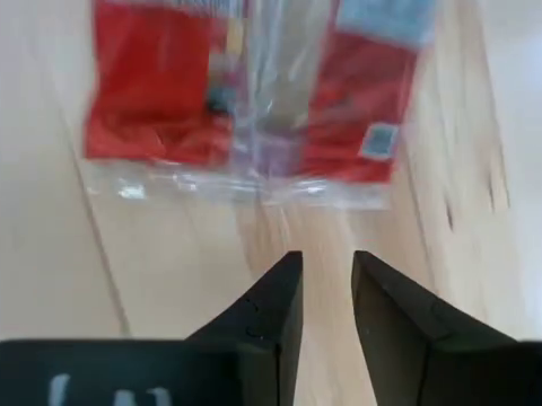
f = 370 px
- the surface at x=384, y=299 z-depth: 78 mm
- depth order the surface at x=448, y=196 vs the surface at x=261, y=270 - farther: The surface at x=448, y=196
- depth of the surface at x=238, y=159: 130 mm
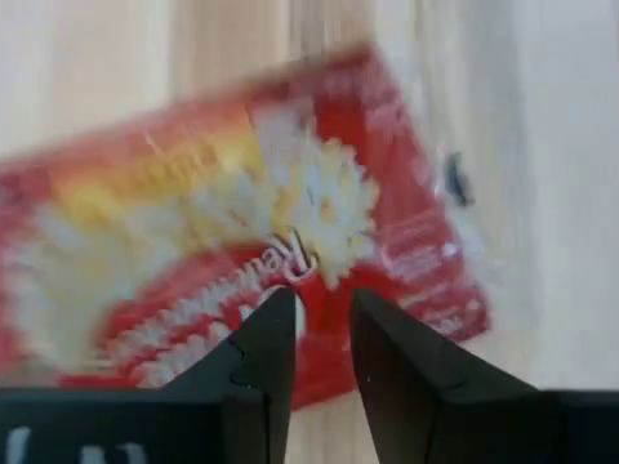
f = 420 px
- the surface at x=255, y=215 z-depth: 138 mm
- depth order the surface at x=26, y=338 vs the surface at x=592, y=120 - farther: The surface at x=592, y=120
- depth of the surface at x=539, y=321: 147 mm
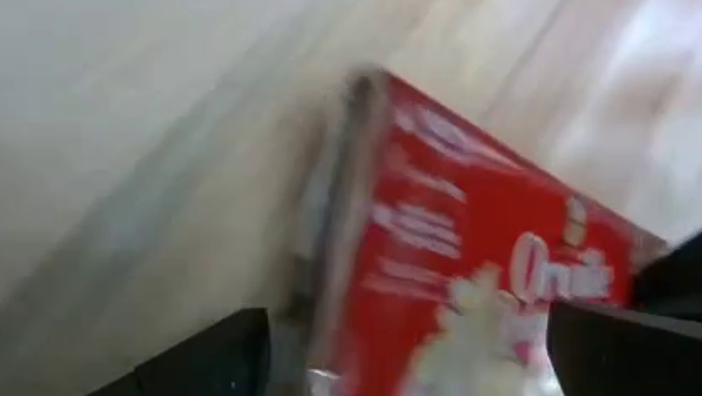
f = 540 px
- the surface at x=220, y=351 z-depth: 83 mm
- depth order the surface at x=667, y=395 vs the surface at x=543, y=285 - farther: The surface at x=543, y=285
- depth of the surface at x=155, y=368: 77 mm
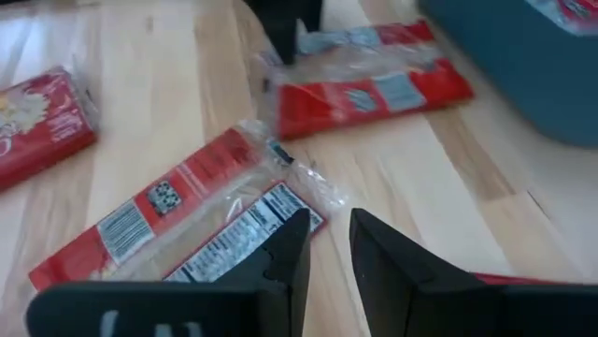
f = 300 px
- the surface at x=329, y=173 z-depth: 227 mm
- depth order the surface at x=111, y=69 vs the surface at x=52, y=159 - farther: The surface at x=111, y=69
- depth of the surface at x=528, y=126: 241 mm
